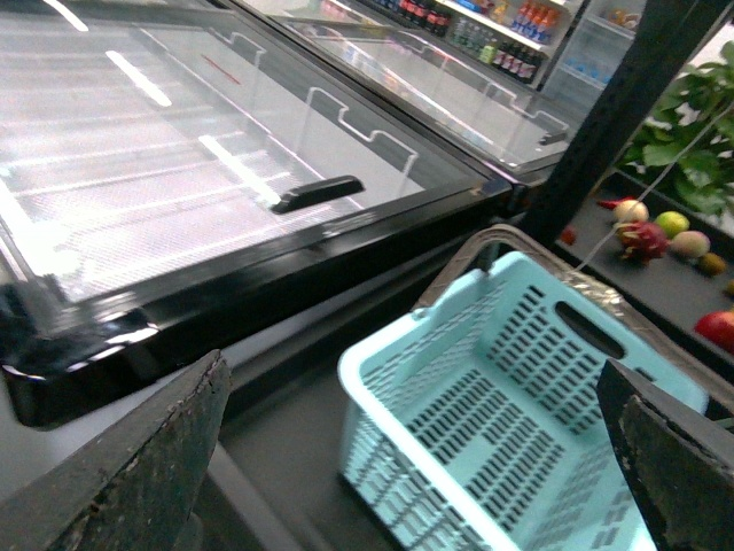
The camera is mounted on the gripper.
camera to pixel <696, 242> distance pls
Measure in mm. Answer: Depth: 1297 millimetres.
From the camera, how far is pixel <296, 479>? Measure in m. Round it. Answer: Estimated at 0.51 metres.
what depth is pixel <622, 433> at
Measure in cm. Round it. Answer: It's 9 centimetres away.
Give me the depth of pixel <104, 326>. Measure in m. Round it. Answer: 0.40 metres from the camera.
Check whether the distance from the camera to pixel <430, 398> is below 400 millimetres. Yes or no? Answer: No
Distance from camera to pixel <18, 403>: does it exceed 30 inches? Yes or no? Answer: No
